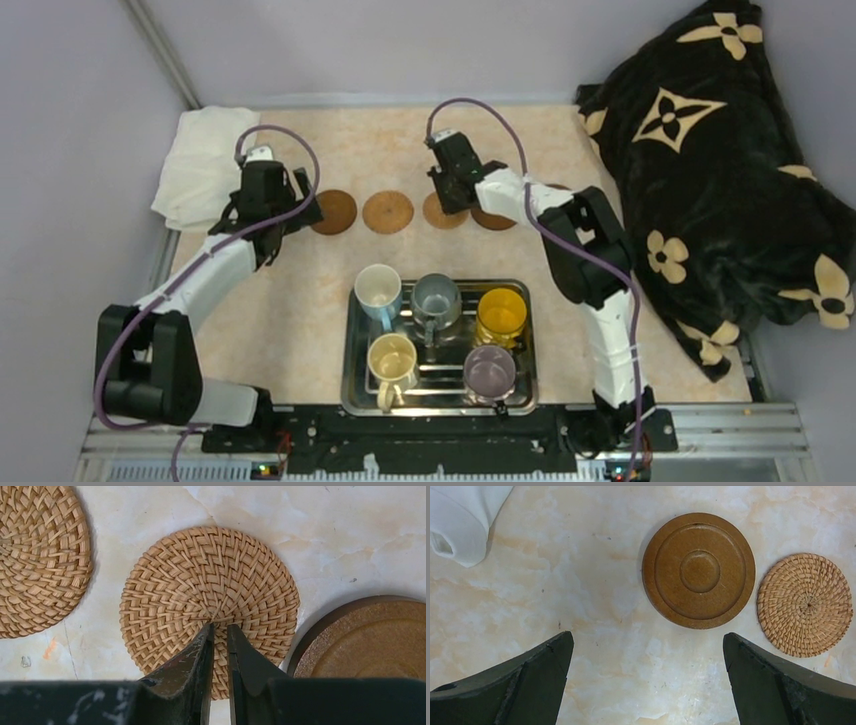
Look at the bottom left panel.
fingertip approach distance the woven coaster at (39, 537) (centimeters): 3
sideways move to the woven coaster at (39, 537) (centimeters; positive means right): -9
